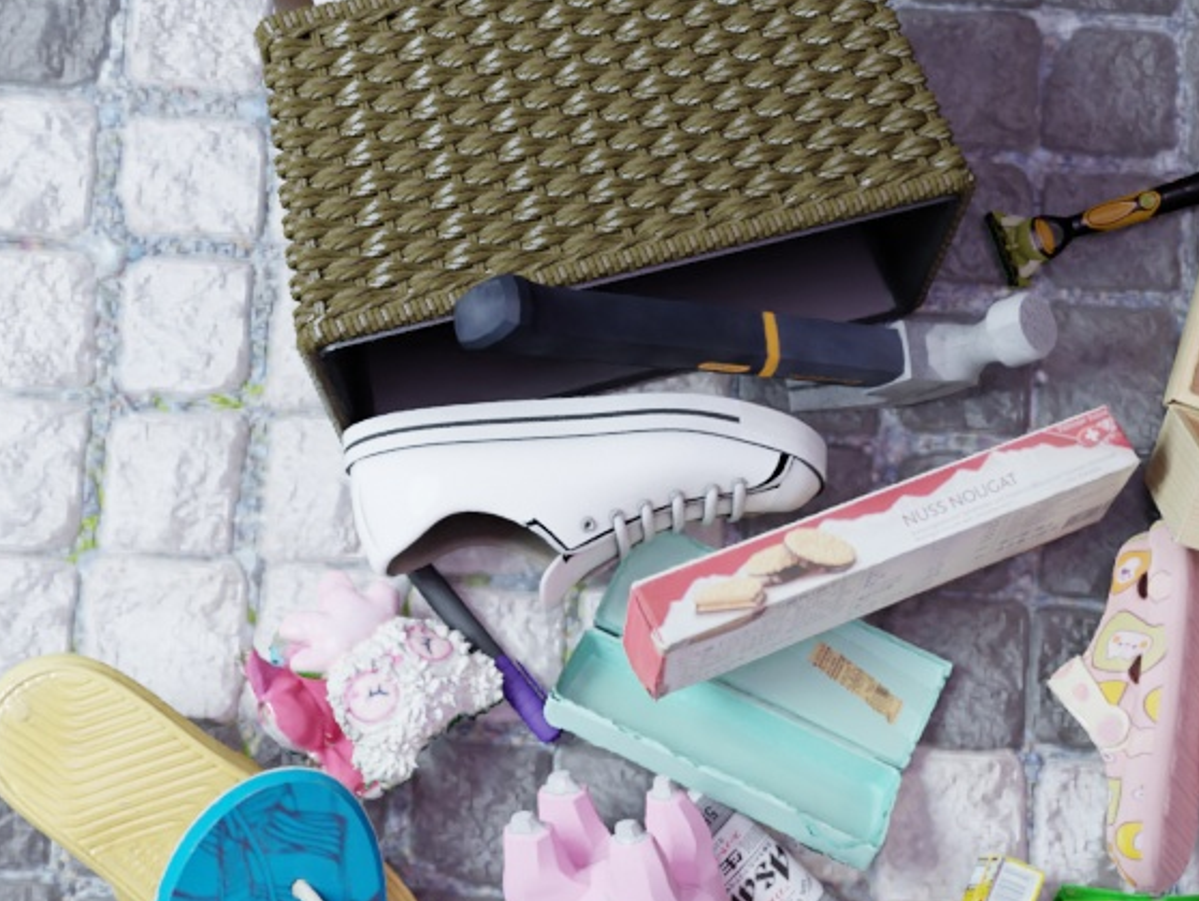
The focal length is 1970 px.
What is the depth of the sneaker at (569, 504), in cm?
100.2
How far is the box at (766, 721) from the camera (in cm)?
103.2
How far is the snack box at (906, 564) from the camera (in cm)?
100.4
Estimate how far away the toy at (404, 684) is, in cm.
99.1
